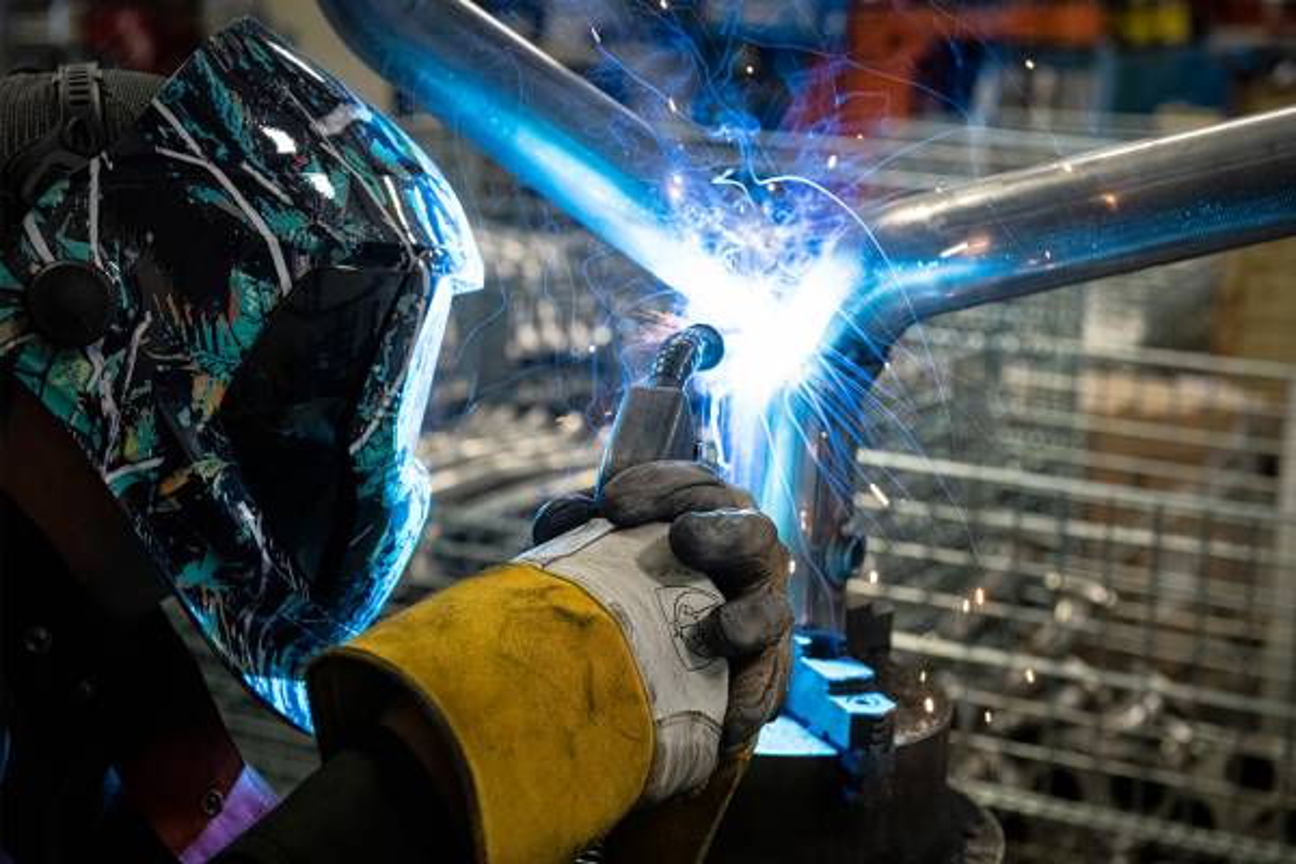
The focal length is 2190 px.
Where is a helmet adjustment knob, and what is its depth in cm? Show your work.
Pixel: (70, 303)
Opposite edges: (46, 266), (96, 340)
Apparent span = √((96 - 46)² + (340 - 266)²) = 89 px
True span ≈ 4.3 cm
Depth = focal length × true span / apparent span = 2190 × 4.3 / 89 = 105.8 cm
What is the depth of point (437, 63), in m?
1.193
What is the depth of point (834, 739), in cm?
109.2
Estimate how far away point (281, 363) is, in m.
1.137
